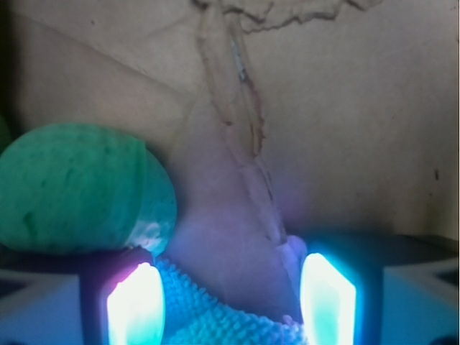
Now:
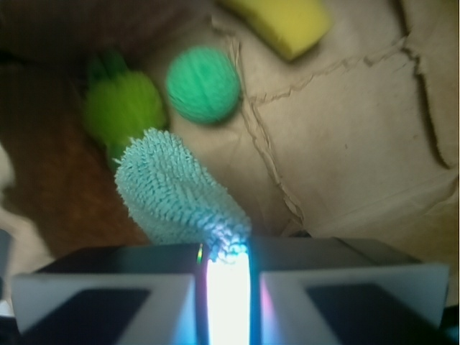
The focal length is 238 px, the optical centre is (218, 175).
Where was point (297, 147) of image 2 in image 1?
[328, 158]
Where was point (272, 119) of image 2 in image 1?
[279, 76]
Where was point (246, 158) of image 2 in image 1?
[200, 167]
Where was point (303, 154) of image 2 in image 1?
[339, 176]
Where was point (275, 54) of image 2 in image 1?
out of view
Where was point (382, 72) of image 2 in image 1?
out of view
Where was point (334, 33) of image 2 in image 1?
out of view
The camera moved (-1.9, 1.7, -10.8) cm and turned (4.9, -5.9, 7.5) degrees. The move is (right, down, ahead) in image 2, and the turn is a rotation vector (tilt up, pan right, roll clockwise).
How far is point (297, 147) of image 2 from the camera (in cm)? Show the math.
Match in image 1: (328, 158)
Lens distortion: small
Corrected for the turn = (328, 158) rotated by (-4.9, 5.9, -7.5) degrees = (357, 161)
Parallax in x = 357 − 297 = 60 px
Pixels from centre = 357 − 218 = 139 px
Depth = (focal length × move right − pixels from centre × move ahead) / parallax = (238 × (-1.9) − 139 × (-10.8)) / 60 = (-452.2 − (-1501.2)) / 60 = 1049 / 60 = 17.5 cm
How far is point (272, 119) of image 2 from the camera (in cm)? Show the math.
Match in image 1: (279, 76)
Lens distortion: small
Corrected for the turn = (279, 76) rotated by (-4.9, 5.9, -7.5) degrees = (291, 88)
Parallax in y = 88 − 119 = -31 px
Pixels from centre = 88 − 175 = -87 px
Depth = (focal length × move down − pixels from centre × move ahead) / parallax = (238 × 1.7 − (-87) × (-10.8)) / (-31) = (404.6 − 939.6) / (-31) = -535 / (-31) = 17.3 cm
